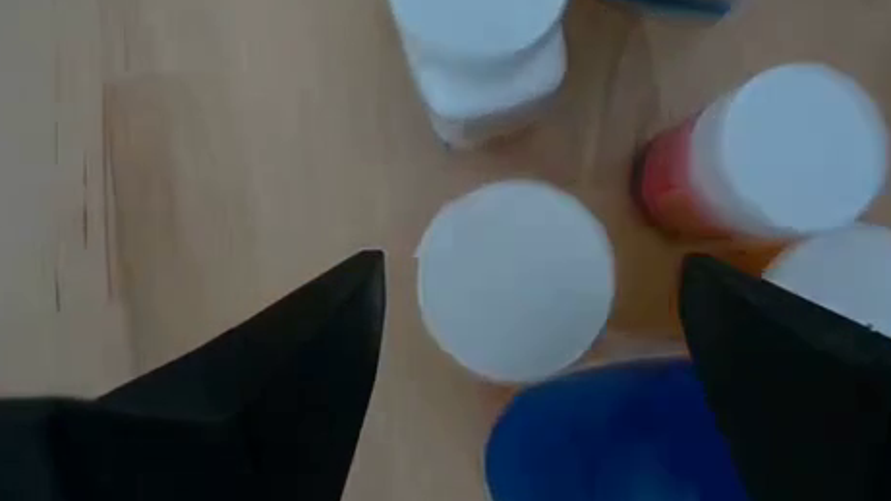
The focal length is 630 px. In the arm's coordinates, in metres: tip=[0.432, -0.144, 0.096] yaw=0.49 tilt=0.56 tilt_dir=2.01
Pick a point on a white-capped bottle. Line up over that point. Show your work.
White-capped bottle: pixel (517, 283)
Going straight down, the gripper lands at: (528, 292)
Gap right in the picture ≈ -0.003 m
Gap up in the picture ≈ 0.001 m
Picture right, in the arm's axes = (cos(yaw), sin(yaw)) = (cos(0.49), sin(0.49)) = (0.882, 0.471)
Picture up, in the arm's axes = (-sin(yaw), cos(yaw)) = (-0.471, 0.882)
Move = gap right × picture right + gap up × picture up = -0.003 × (0.882, 0.471) + 0.001 × (-0.471, 0.882) = (-0.003, -0.001) m
New position = tip + move = (0.432, -0.144) + (-0.003, -0.001) = (0.429, -0.145) m
Length of the move = √((-0.003)² + (-0.001)²) = 0.003 m
Lined up before moving (within 0.02 m)? 0.003 < 0.02, so yes
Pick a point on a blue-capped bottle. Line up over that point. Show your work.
Blue-capped bottle: pixel (619, 442)
Going straight down, the gripper lands at: (528, 292)
Gap right in the picture ≈ 0.017 m
Gap up in the picture ≈ -0.030 m
Picture right, in the arm's axes = (cos(yaw), sin(yaw)) = (cos(0.49), sin(0.49)) = (0.882, 0.471)
Picture up, in the arm's axes = (-sin(yaw), cos(yaw)) = (-0.471, 0.882)
Move = gap right × picture right + gap up × picture up = 0.017 × (0.882, 0.471) + (-0.030) × (-0.471, 0.882) = (0.029, -0.018) m
New position = tip + move = (0.432, -0.144) + (0.029, -0.018) = (0.461, -0.162) m
Length of the move = √(0.029² + (-0.018)²) = 0.034 m
Lined up before moving (within 0.02 m)? 0.034 ≥ 0.02, so no
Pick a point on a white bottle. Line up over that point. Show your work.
White bottle: pixel (480, 2)
Going straight down, the gripper lands at: (528, 292)
Gap right in the picture ≈ -0.011 m
Gap up in the picture ≈ 0.058 m
Picture right, in the arm's axes = (cos(yaw), sin(yaw)) = (cos(0.49), sin(0.49)) = (0.882, 0.471)
Picture up, in the arm's axes = (-sin(yaw), cos(yaw)) = (-0.471, 0.882)
Move = gap right × picture right + gap up × picture up = -0.011 × (0.882, 0.471) + 0.058 × (-0.471, 0.882) = (-0.037, 0.046) m
New position = tip + move = (0.432, -0.144) + (-0.037, 0.046) = (0.395, -0.098) m
Length of the move = √((-0.037)² + 0.046²) = 0.059 m
Lined up before moving (within 0.02 m)? 0.059 ≥ 0.02, so no
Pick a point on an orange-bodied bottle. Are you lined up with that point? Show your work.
Orange-bodied bottle: pixel (764, 159)
Going straight down, the gripper lands at: (528, 292)
Gap right in the picture ≈ 0.051 m
Gap up in the picture ≈ 0.027 m
Picture right, in the arm's axes = (cos(yaw), sin(yaw)) = (cos(0.49), sin(0.49)) = (0.882, 0.471)
Picture up, in the arm's axes = (-sin(yaw), cos(yaw)) = (-0.471, 0.882)
Move = gap right × picture right + gap up × picture up = 0.051 × (0.882, 0.471) + 0.027 × (-0.471, 0.882) = (0.032, 0.048) m
New position = tip + move = (0.432, -0.144) + (0.032, 0.048) = (0.464, -0.096) m
Length of the move = √(0.032² + 0.048²) = 0.058 m
Lined up (within 0.02 m)? 0.058 ≥ 0.02, so no
